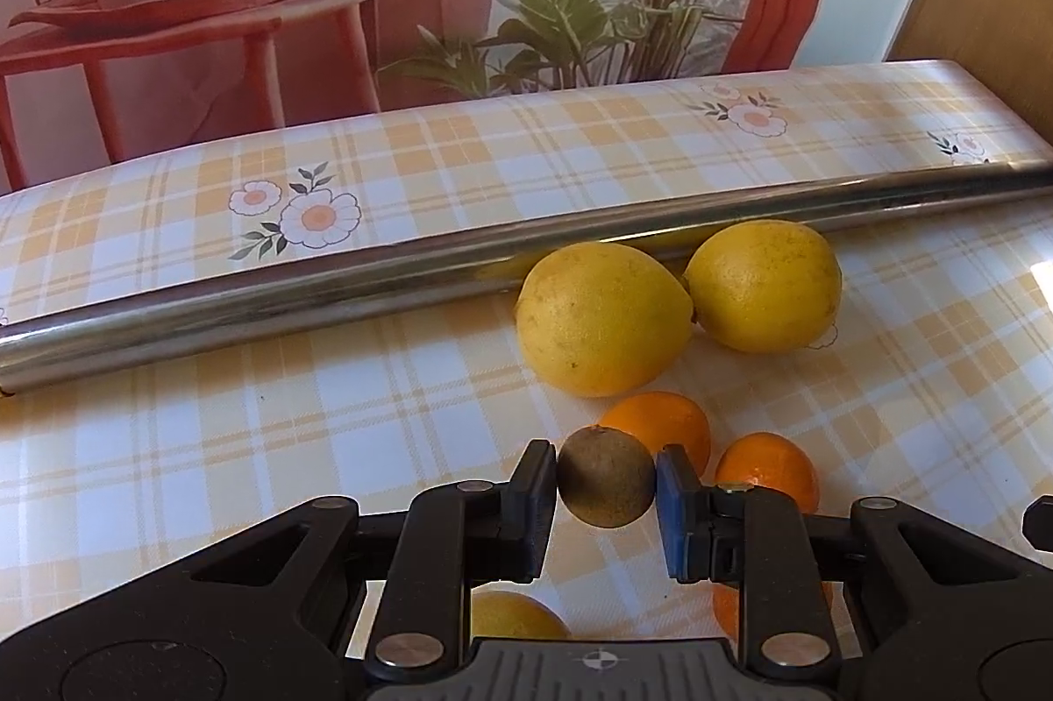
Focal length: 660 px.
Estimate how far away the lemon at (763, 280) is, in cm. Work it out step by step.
Real span: about 5.2 cm
Edges: (746, 223), (785, 350)
Apparent span = sqrt((785 - 746)^2 + (350 - 223)^2) = 133 px
Distance from the camera = focal length * real span / apparent span = 660 * 5.2 / 133 = 25.8 cm
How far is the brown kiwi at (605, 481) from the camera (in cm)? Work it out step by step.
Real span: about 2.2 cm
Edges: (605, 428), (605, 527)
Apparent span = 527 - 428 = 99 px
Distance from the camera = focal length * real span / apparent span = 660 * 2.2 / 99 = 14.7 cm
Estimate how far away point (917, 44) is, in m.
0.59
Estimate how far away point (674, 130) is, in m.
0.37
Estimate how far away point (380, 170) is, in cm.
30.9
